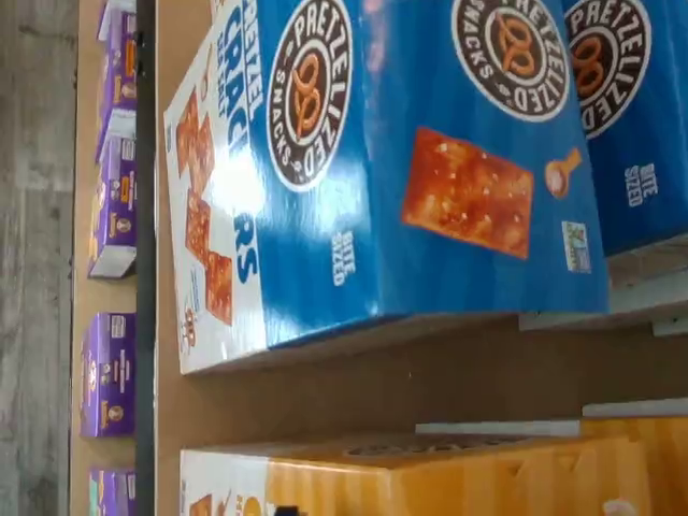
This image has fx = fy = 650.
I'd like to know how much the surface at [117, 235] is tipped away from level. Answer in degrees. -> 7
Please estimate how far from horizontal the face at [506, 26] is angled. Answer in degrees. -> 1
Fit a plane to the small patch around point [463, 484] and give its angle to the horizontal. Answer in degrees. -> 5
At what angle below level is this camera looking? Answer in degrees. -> 60
